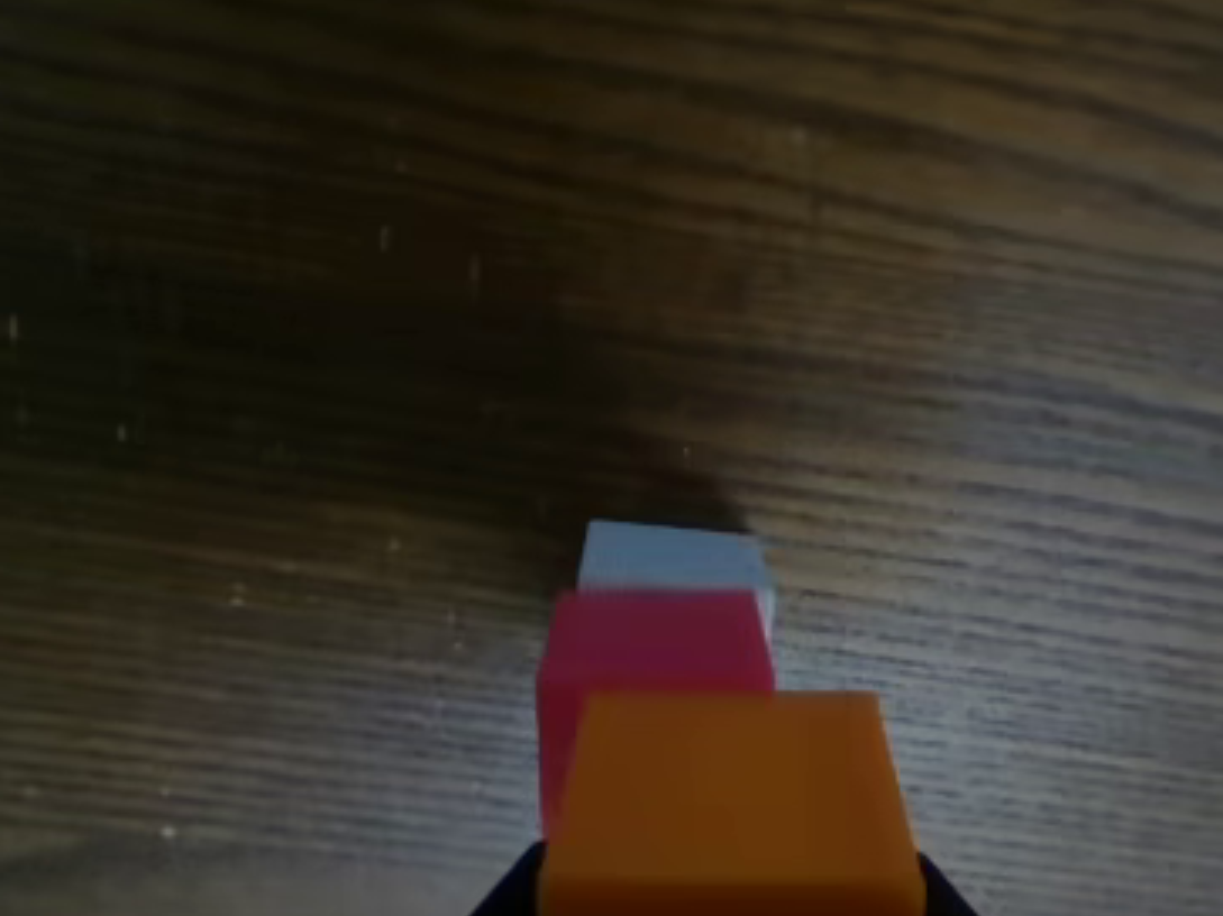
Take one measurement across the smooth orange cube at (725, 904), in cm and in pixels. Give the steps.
Actual size ≈ 2.7 cm
Endpoints: (540, 904), (921, 904)
Size in the image = 921 − 540 = 381 px
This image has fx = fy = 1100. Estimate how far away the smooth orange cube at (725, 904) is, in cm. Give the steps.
Distance from the camera = focal length × actual size ÷ size in the image = 1100 × 2.7 ÷ 381 = 7.8 cm
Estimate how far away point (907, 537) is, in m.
0.169
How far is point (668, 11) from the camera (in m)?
0.149
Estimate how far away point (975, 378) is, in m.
0.164
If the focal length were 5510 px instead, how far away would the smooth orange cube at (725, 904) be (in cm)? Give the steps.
Distance from the camera = focal length × actual size ÷ size in the image = 5510 × 2.7 ÷ 381 = 39.0 cm
